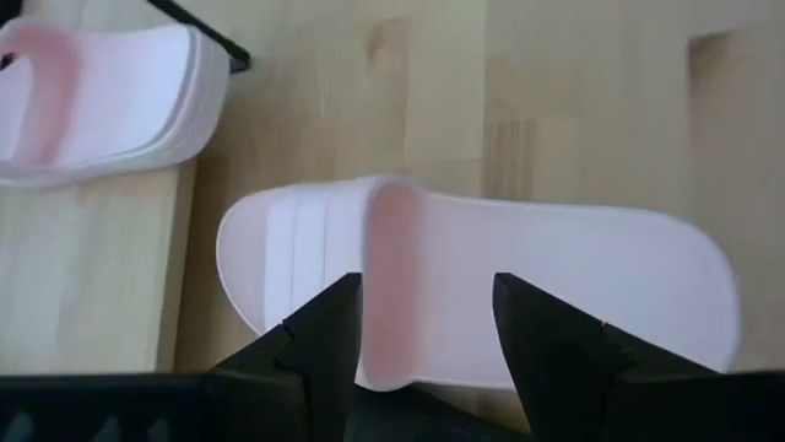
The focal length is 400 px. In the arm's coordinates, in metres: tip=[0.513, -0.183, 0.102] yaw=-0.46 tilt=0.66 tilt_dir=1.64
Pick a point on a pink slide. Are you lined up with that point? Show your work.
Pink slide: pixel (626, 262)
Spot straight below the gripper: (477, 299)
Offset right in the image ≈ 0.059 m
Offset up in the image ≈ 0.012 m
Image right, in the arm's axes = (cos(yaw), sin(yaw)) = (cos(-0.46), sin(-0.46)) = (0.896, -0.444)
Image up, in the arm's axes = (-sin(yaw), cos(yaw)) = (0.444, 0.896)
Move = offset right × image right + offset up × image up = 0.059 × (0.896, -0.444) + 0.012 × (0.444, 0.896) = (0.058, -0.015) m
Target = tip + move = (0.513, -0.183) + (0.058, -0.015) = (0.571, -0.198) m
Length of the move = √(0.058² + (-0.015)²) = 0.060 m
Lined up (within 0.02 m)? 0.060 ≥ 0.02, so no
